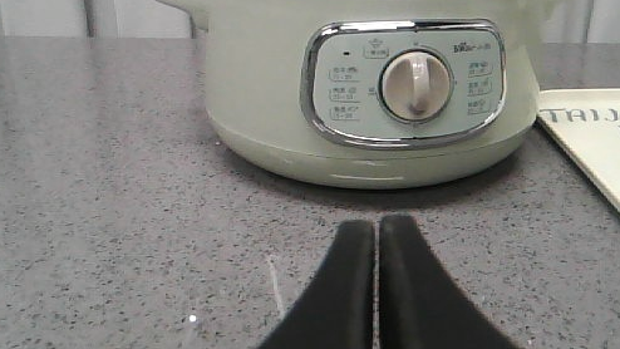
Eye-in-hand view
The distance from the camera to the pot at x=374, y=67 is 0.34 metres.
